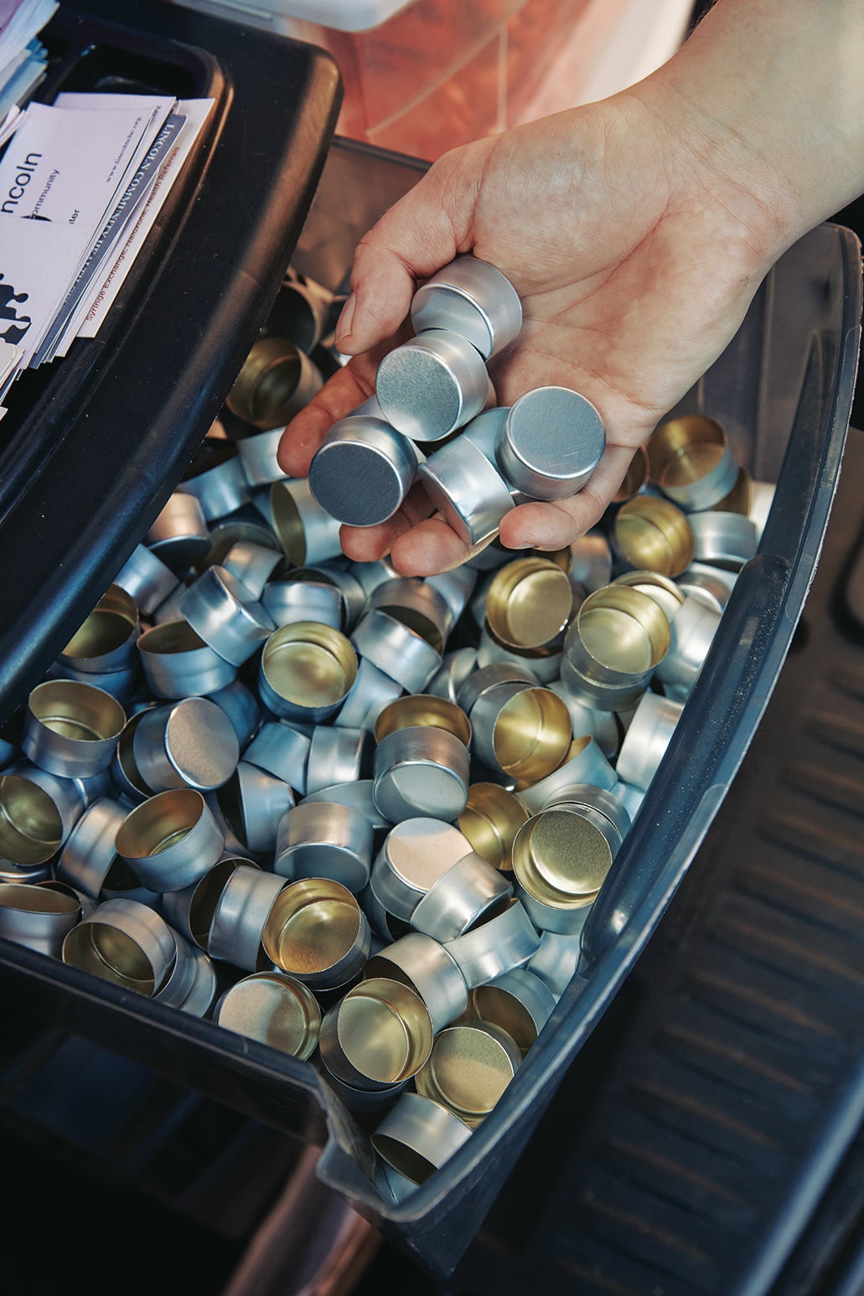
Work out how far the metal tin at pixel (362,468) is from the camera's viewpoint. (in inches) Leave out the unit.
18
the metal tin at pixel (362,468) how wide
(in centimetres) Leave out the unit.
4
